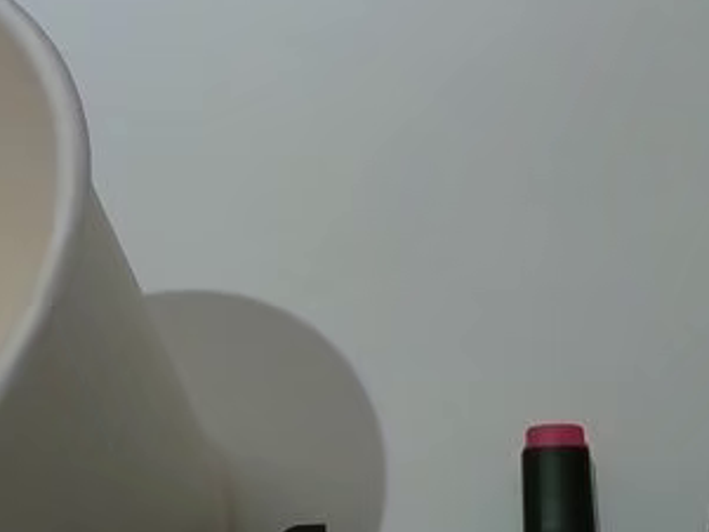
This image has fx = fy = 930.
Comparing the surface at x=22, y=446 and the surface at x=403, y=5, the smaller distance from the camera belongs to the surface at x=22, y=446.
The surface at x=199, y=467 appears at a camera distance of seventeen centimetres.
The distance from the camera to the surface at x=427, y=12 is twenty-six centimetres.
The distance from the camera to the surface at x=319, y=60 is twenty-six centimetres.
